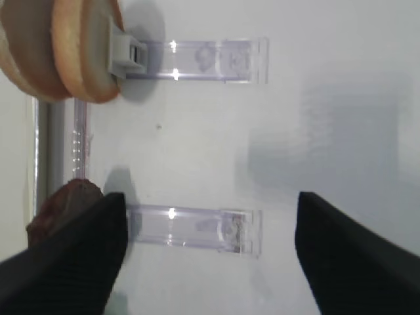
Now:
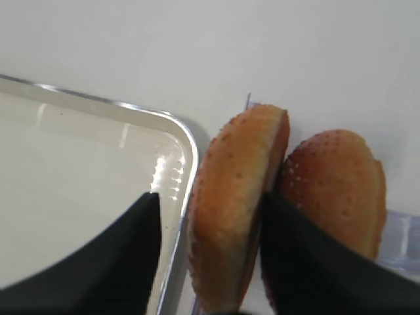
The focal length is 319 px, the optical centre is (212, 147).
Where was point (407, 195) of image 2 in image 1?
[196, 30]
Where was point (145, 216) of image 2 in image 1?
on the gripper
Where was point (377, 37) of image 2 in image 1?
out of view
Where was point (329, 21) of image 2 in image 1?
out of view
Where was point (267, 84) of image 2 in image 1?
out of view
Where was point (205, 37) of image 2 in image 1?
out of view
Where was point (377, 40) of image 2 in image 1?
out of view
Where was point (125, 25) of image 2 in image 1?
out of view
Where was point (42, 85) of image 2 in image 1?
out of view
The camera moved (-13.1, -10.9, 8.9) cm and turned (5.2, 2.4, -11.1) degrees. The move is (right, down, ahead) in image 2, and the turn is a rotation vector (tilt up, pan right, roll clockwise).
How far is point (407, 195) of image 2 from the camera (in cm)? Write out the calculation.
Same point in image 1: (196, 30)
Lens distortion: small
With the camera's turn undone = (196, 30) rotated by (-5.2, -2.4, 11.1) degrees = (203, 59)
Parallax in x = 203 − 407 = -204 px
Pixels from centre = 203 − 212 = -9 px
Depth = (focal length × move right − pixels from centre × move ahead) ÷ parallax = (319 × (-13.1) − (-9) × 8.9) ÷ (-204) = (-4178.9 − (-80.1)) ÷ (-204) = -4098.8 ÷ (-204) = 20.1 cm
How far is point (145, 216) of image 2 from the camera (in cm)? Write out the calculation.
Same point in image 1: it moves with the camera, so can't triangulate
Depth by eye ≈ 9.7 cm
